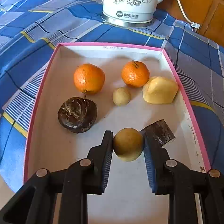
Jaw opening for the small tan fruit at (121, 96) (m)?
0.024
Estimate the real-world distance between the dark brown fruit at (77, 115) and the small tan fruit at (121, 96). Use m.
0.060
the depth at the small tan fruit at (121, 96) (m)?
0.181
